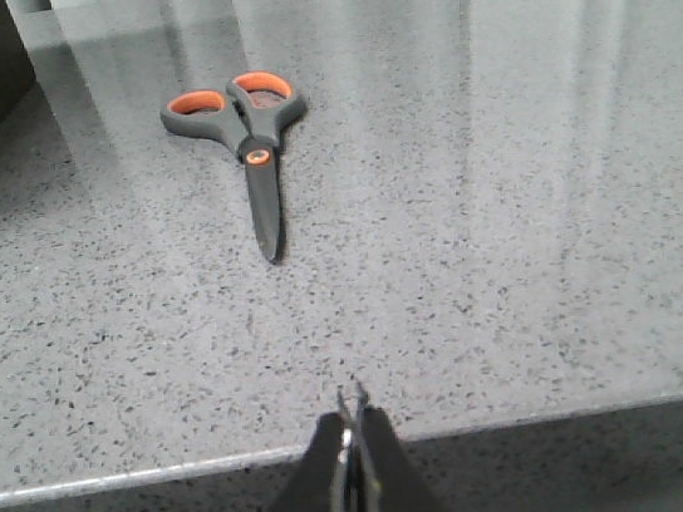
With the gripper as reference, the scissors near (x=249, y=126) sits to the left.
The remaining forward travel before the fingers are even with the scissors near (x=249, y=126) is two hundred thirty-six millimetres.
